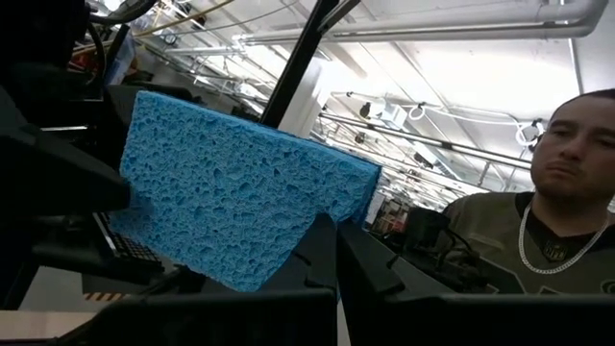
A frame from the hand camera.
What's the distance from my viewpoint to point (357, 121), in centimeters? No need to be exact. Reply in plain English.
The depth of point (357, 121) is 517 cm.
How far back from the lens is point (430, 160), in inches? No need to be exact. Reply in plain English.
In this image, the depth of point (430, 160) is roughly 193 in.
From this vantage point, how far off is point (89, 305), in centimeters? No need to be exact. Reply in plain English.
Point (89, 305) is at a depth of 188 cm.
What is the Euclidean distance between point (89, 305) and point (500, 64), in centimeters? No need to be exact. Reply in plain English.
Point (89, 305) and point (500, 64) sit about 381 cm from each other.
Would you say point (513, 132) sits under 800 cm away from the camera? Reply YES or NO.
YES.
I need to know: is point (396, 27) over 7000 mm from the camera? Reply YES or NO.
NO.
